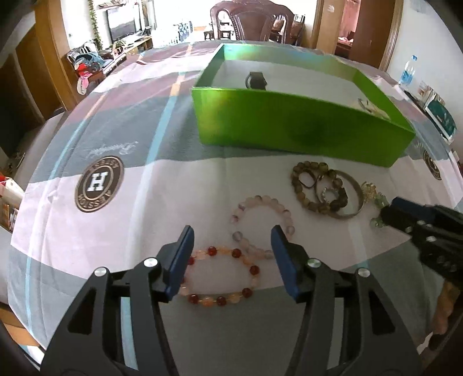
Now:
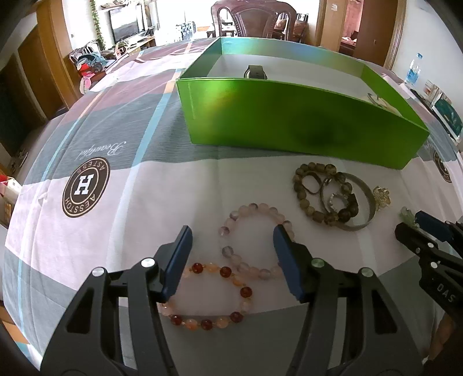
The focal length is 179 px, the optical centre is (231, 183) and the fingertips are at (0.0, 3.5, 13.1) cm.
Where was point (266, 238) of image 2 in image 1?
[268, 226]
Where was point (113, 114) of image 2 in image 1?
[120, 115]
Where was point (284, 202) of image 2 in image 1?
[283, 194]
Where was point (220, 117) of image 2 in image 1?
[226, 122]
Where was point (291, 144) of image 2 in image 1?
[288, 145]
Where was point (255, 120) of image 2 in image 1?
[257, 124]
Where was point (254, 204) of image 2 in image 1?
[259, 196]
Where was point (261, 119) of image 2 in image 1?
[262, 124]
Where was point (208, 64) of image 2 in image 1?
[213, 71]
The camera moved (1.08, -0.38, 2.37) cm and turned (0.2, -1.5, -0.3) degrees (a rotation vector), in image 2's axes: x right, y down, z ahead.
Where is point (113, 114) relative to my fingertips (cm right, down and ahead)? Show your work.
Same point in image 1: (120, 115)
Lens distortion: too large to triangulate
Depth ~ 22.8 cm
Right of the camera ~ -19.4 cm
Down from the camera ~ -11.3 cm
From the fingertips = (right, down, depth) - fingertips = (-19.4, -11.3, 22.8) - (0.0, 3.5, 13.1) = (-19.4, -14.8, 9.7) cm
Between the fingers? no
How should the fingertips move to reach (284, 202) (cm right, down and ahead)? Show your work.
Same point in image 1: (283, 194)
Lens distortion: small
With the camera's turn undone = (283, 194) rotated by (-0.2, 1.5, 0.3) degrees = (288, 195)
Parallax in y = 195 - 202 = -7 px, too small to triangulate
Depth ~ 14.0 cm
Right of the camera ~ 4.3 cm
Down from the camera ~ 1.5 cm
From the fingertips = (right, down, depth) - fingertips = (4.3, 1.5, 14.0) - (0.0, 3.5, 13.1) = (4.3, -2.0, 0.9) cm
Between the fingers? maybe
